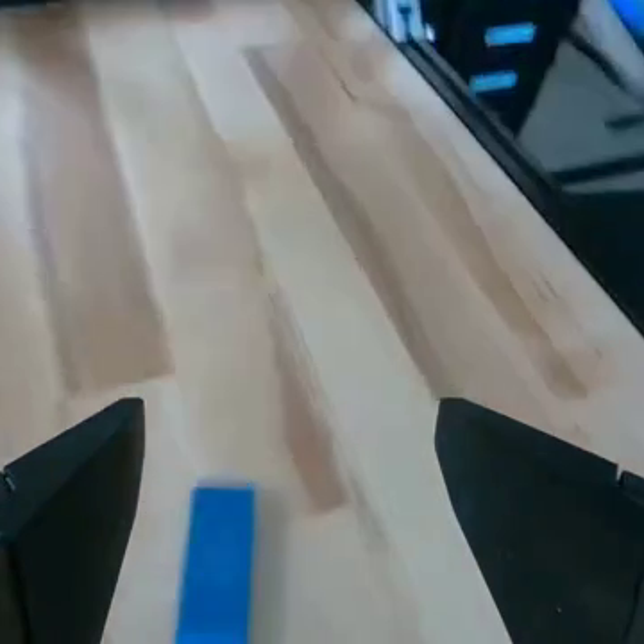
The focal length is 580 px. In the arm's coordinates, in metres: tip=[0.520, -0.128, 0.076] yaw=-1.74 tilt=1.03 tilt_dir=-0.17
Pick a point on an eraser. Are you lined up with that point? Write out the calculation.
Eraser: pixel (217, 555)
Going straight down, the gripper lands at: (282, 570)
Error right in the image: about -0.020 m
Error up in the image: about 0.002 m
Image right, in the arm's axes = (cos(yaw), sin(yaw)) = (cos(-1.74), sin(-1.74)) = (-0.168, -0.986)
Image up, in the arm's axes = (-sin(yaw), cos(yaw)) = (0.986, -0.168)
Move = error right * image right + error up * image up = -0.020 * (-0.168, -0.986) + 0.002 * (0.986, -0.168) = (0.005, 0.019) m
New position = tip + move = (0.520, -0.128) + (0.005, 0.019) = (0.525, -0.109) m
Distance to move = sqrt(0.005^2 + 0.019^2) = 0.01965 m
Lined up (within 0.02 m)? 0.01965 < 0.02, so yes
